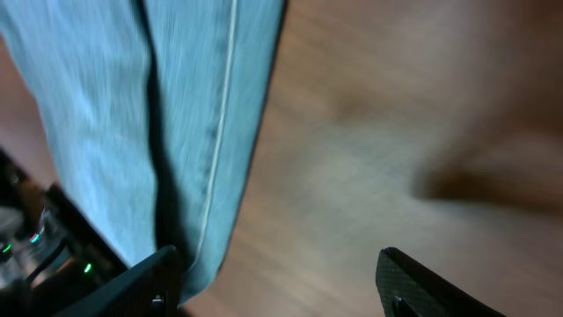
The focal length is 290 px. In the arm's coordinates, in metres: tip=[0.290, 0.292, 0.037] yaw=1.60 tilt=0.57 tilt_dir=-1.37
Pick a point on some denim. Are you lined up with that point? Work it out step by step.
Denim: at (145, 70)
Spot straight below the gripper: (335, 190)
Error right in the image ≈ -0.119 m
Error up in the image ≈ 0.039 m
Image right, in the arm's axes = (cos(yaw), sin(yaw)) = (cos(1.60), sin(1.60)) = (-0.029, 1.000)
Image up, in the arm's axes = (-sin(yaw), cos(yaw)) = (-1.000, -0.029)
Move = error right · image right + error up · image up = -0.119 · (-0.029, 1.000) + 0.039 · (-1.000, -0.029) = (-0.036, -0.120) m
Goal = tip + move = (0.290, 0.292) + (-0.036, -0.120) = (0.254, 0.172) m
Length of the move = √((-0.036)² + (-0.120)²) = 0.125 m
Lined up (within 0.02 m)? 0.125 ≥ 0.02, so no
